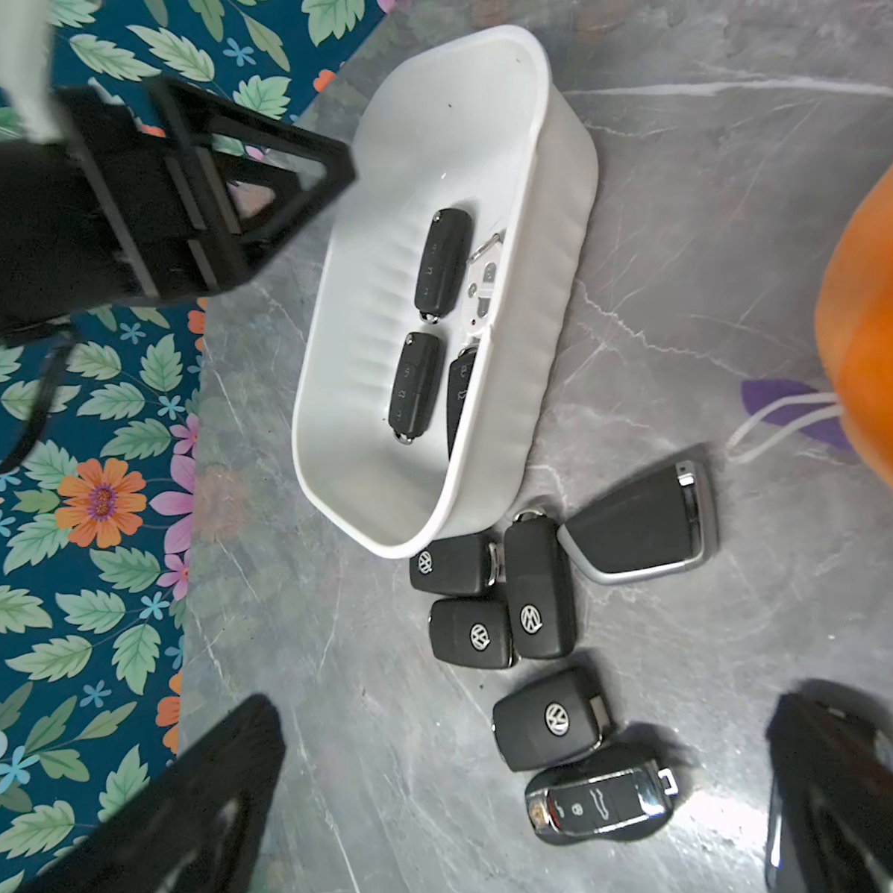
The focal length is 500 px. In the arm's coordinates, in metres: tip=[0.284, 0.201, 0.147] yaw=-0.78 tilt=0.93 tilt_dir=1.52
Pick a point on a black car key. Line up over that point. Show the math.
Black car key: at (550, 719)
Spot straight below the gripper: (748, 628)
Gap right in the picture ≈ -0.084 m
Gap up in the picture ≈ -0.045 m
Picture right, in the arm's axes = (cos(yaw), sin(yaw)) = (cos(-0.78), sin(-0.78)) = (0.711, -0.703)
Picture up, in the arm's axes = (-sin(yaw), cos(yaw)) = (0.703, 0.711)
Move = gap right × picture right + gap up × picture up = -0.084 × (0.711, -0.703) + (-0.045) × (0.703, 0.711) = (-0.091, 0.027) m
New position = tip + move = (0.284, 0.201) + (-0.091, 0.027) = (0.193, 0.228) m
Length of the move = √((-0.091)² + 0.027²) = 0.095 m
Lined up before the move (within 0.02 m)? 0.095 ≥ 0.02, so no
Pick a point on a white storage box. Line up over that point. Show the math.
White storage box: at (470, 138)
Spot straight below the gripper: (748, 628)
Gap right in the picture ≈ -0.127 m
Gap up in the picture ≈ 0.249 m
Picture right, in the arm's axes = (cos(yaw), sin(yaw)) = (cos(-0.78), sin(-0.78)) = (0.711, -0.703)
Picture up, in the arm's axes = (-sin(yaw), cos(yaw)) = (0.703, 0.711)
Move = gap right × picture right + gap up × picture up = -0.127 × (0.711, -0.703) + 0.249 × (0.703, 0.711) = (0.085, 0.266) m
New position = tip + move = (0.284, 0.201) + (0.085, 0.266) = (0.369, 0.467) m
Length of the move = √(0.085² + 0.266²) = 0.279 m
Lined up before the move (within 0.02 m)? 0.279 ≥ 0.02, so no
